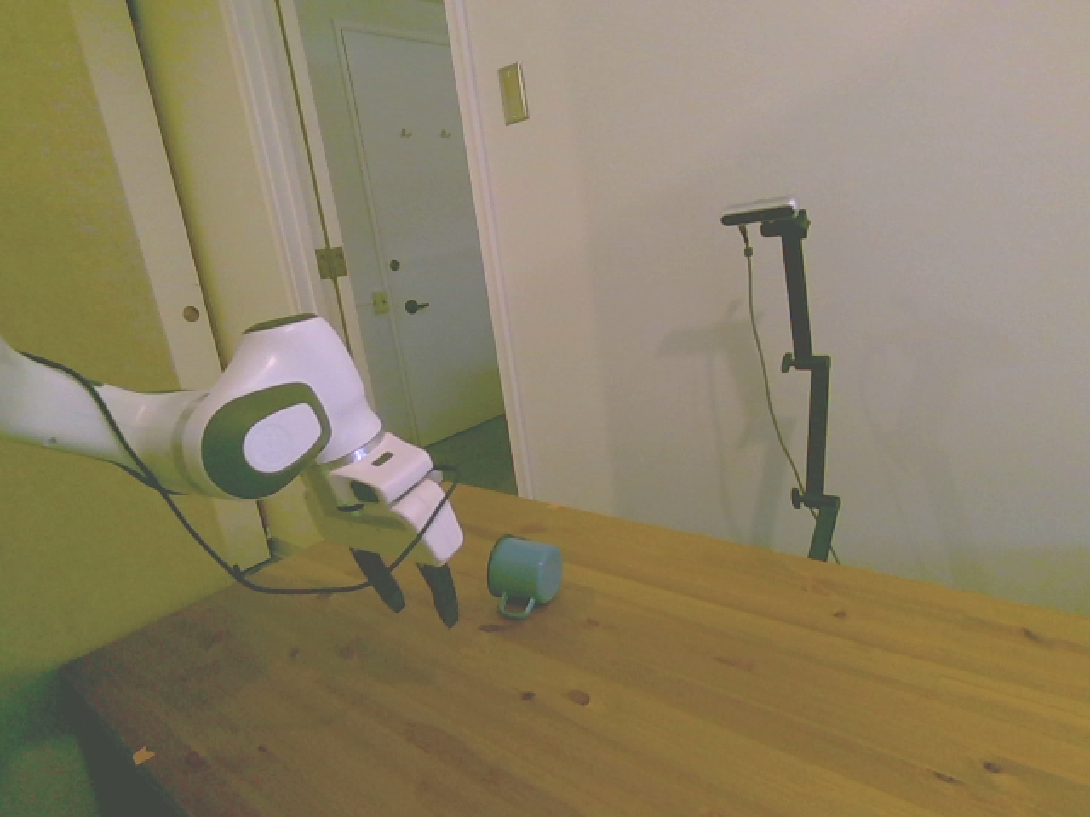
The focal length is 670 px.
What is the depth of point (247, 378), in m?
0.55
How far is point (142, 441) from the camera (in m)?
0.58
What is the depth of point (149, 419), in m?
0.58
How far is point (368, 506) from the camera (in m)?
0.63
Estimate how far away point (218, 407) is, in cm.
52.8
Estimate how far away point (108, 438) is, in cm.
55.7
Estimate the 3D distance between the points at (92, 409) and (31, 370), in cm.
5.7
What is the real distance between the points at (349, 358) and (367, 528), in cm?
17.6
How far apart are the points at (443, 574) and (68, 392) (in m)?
0.36
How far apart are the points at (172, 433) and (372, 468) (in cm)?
16.4
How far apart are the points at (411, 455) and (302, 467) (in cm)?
10.3
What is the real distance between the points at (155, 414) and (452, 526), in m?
0.28
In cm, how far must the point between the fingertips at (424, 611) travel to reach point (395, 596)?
4.3
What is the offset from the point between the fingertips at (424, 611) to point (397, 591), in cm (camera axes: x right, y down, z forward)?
-3.5, -1.6, 2.2
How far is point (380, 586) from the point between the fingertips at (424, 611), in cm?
5.7
